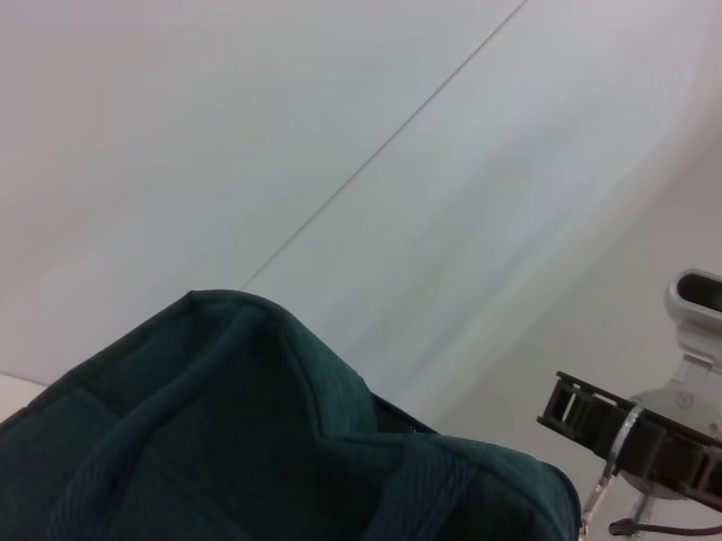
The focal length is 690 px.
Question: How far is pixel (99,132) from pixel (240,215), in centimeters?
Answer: 16.6

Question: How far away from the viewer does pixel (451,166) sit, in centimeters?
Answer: 77.9

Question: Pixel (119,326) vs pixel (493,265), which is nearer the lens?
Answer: pixel (119,326)

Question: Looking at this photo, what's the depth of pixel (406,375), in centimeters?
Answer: 120.1

